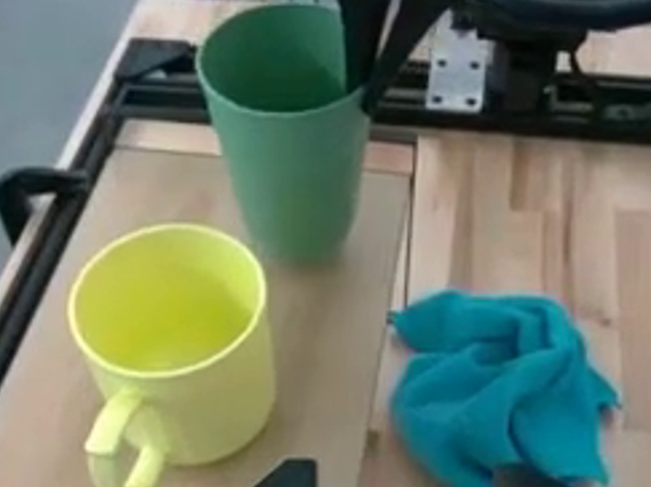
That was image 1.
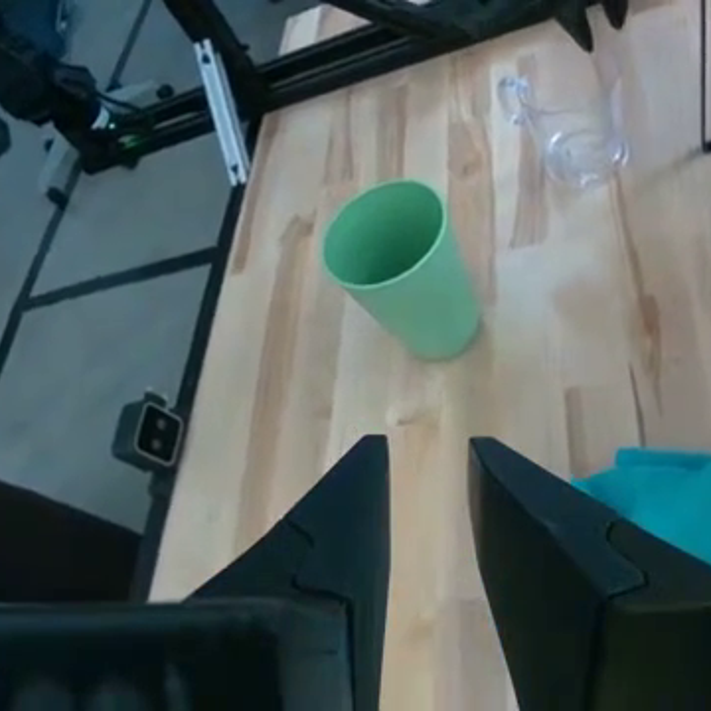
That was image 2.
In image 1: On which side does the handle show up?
left

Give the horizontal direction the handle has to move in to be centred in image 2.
left

